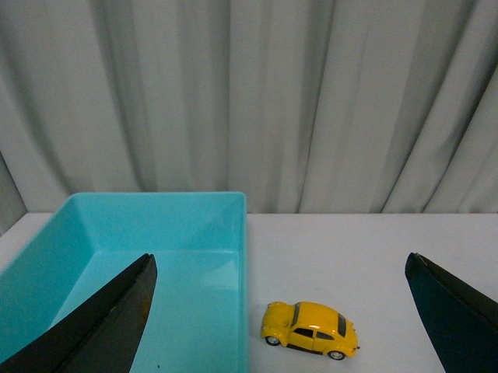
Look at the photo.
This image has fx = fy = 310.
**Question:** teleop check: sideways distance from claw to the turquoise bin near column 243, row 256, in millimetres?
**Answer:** Left 14 mm

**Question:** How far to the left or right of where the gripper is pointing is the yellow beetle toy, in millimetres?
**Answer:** Right 58 mm

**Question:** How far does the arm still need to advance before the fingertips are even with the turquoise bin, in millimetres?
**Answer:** 169 mm

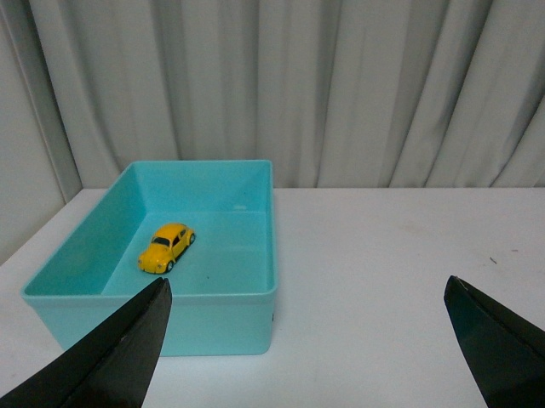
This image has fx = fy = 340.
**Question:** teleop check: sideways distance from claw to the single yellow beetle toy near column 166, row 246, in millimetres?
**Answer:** Left 153 mm

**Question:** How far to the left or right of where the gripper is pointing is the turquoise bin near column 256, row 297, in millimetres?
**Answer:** Left 22 mm

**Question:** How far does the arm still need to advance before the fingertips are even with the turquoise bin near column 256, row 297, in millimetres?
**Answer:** 142 mm

